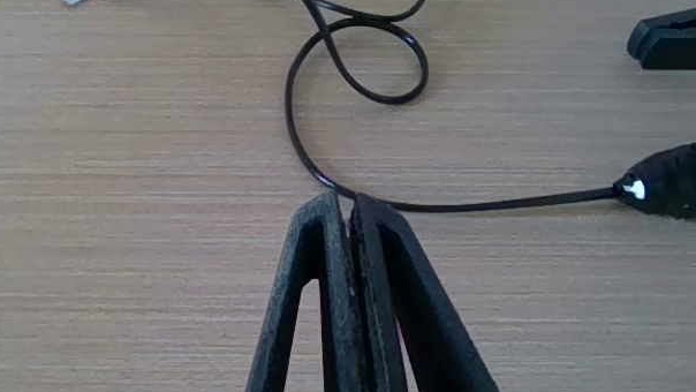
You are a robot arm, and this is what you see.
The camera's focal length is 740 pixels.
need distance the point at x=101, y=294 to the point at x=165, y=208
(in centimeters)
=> 5.1
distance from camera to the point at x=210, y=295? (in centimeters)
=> 31.0
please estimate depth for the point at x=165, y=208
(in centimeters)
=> 33.7
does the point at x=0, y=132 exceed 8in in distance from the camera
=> yep
